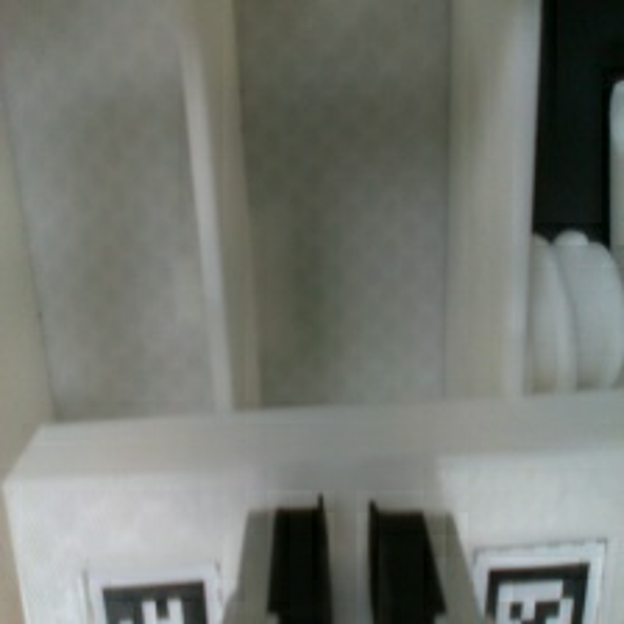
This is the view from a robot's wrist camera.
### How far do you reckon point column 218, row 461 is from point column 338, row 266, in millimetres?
66 millimetres

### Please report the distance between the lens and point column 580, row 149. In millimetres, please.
126 millimetres

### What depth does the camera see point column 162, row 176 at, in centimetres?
12.5 centimetres

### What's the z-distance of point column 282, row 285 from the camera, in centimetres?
12.9 centimetres

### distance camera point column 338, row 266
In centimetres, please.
12.8 centimetres

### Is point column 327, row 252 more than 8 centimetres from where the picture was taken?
yes

